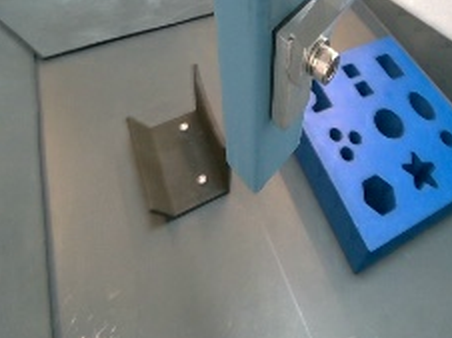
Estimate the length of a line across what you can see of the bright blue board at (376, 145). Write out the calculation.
Actual size ≈ 23.4 cm
Endpoints: (314, 191), (443, 97)
Apparent size = √((443 - 314)² + (191 - 97)²) = 160 px
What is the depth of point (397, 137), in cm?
44.7
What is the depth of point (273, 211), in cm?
41.5
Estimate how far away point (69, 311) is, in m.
0.338
